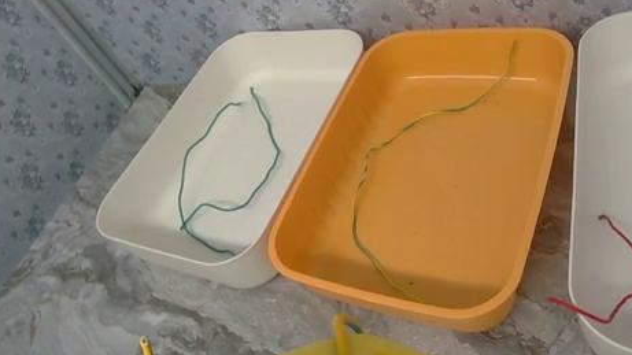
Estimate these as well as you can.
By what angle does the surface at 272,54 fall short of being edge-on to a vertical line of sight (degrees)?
7°
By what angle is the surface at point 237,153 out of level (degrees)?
1°
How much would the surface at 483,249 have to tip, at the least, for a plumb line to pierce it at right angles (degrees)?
1°
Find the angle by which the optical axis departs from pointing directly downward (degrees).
45°
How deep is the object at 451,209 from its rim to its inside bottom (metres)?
0.067 meters
